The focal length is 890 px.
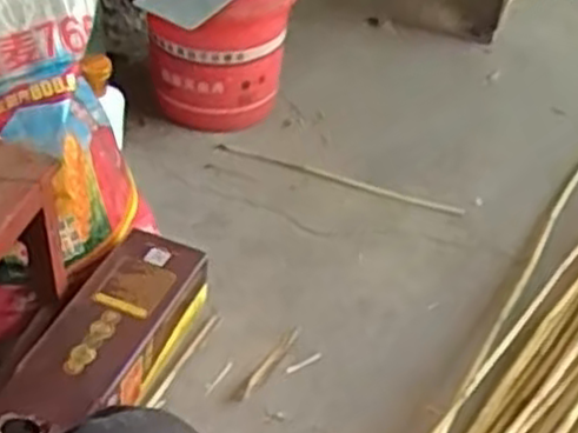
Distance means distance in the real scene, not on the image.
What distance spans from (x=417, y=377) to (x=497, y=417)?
130 millimetres

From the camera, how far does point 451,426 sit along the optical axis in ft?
3.503

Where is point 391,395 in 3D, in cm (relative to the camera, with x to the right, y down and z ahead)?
(13.1, 23.0, 114.0)

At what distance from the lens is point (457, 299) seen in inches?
50.07

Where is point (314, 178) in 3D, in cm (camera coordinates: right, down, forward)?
(4.1, -6.1, 144.0)

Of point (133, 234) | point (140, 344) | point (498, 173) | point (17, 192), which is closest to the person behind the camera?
point (17, 192)

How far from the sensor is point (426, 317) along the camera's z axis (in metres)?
1.261

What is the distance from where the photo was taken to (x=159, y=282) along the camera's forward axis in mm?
1118

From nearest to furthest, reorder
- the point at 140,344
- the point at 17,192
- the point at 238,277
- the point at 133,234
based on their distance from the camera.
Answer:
the point at 17,192 → the point at 140,344 → the point at 133,234 → the point at 238,277

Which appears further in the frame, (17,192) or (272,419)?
(272,419)

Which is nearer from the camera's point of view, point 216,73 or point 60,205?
point 60,205

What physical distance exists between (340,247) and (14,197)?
0.555 meters

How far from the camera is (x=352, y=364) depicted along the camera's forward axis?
1.191m

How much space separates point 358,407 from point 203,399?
198mm

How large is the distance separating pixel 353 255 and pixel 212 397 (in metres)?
0.331

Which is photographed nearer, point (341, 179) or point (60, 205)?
point (60, 205)

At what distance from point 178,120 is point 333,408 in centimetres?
65.8

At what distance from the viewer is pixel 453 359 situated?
3.860 ft

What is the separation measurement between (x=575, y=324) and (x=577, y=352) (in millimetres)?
53

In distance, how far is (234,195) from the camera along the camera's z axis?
1.404 meters

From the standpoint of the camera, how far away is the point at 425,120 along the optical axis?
1.493 metres

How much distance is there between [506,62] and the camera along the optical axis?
5.874 ft

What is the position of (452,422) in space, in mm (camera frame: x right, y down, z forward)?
(196, 249, 1071)
